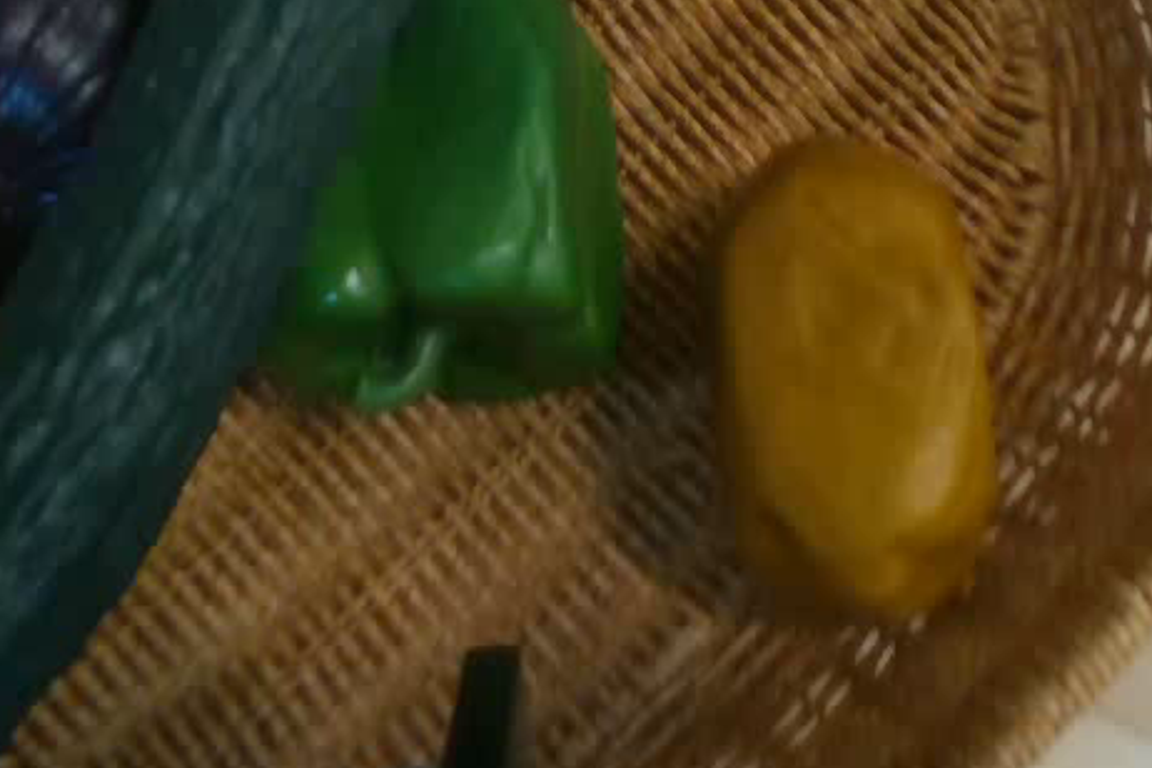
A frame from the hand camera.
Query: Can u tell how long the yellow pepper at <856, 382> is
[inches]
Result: approx. 3.3 inches
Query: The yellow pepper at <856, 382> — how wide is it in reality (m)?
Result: approx. 0.045 meters
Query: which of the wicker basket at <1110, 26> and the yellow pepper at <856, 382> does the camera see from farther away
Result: the wicker basket
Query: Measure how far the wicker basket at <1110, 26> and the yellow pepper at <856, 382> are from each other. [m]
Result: approx. 0.124 meters
